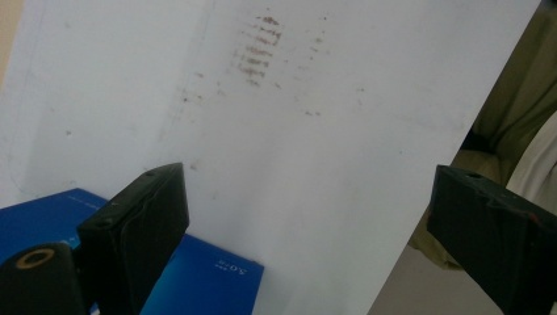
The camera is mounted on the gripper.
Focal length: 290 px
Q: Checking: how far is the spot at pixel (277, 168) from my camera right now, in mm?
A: About 319 millimeters
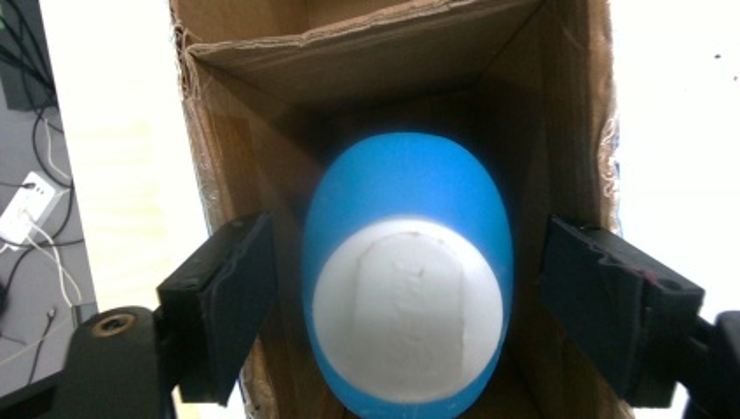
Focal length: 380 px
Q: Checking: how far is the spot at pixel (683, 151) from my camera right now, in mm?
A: About 233 millimeters
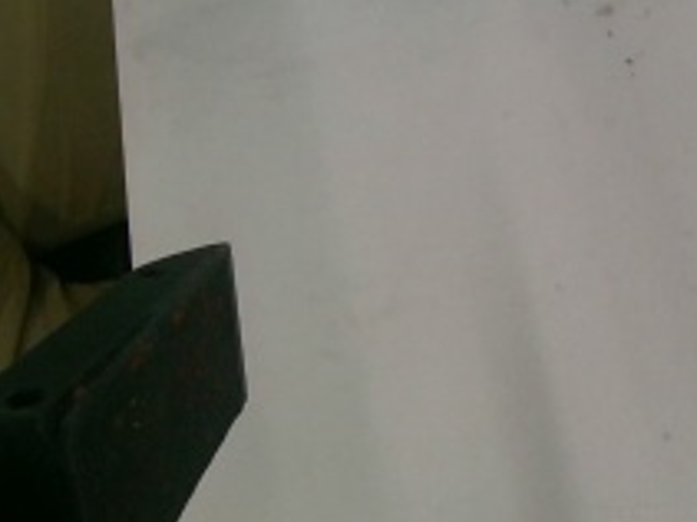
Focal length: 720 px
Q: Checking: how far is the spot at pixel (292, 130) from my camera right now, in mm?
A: About 268 millimeters
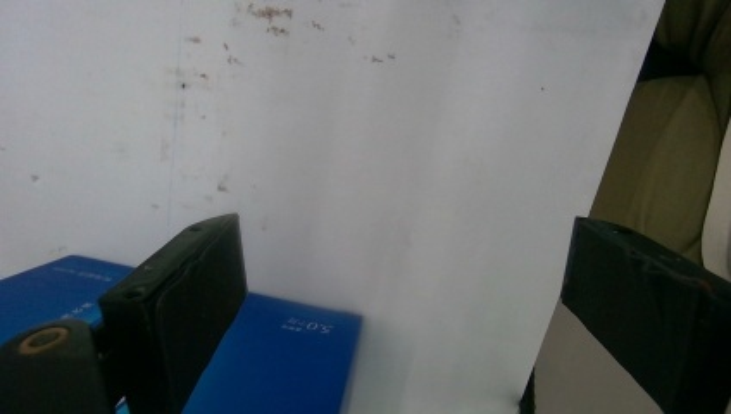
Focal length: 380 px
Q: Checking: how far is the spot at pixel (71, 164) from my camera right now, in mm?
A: About 286 millimeters
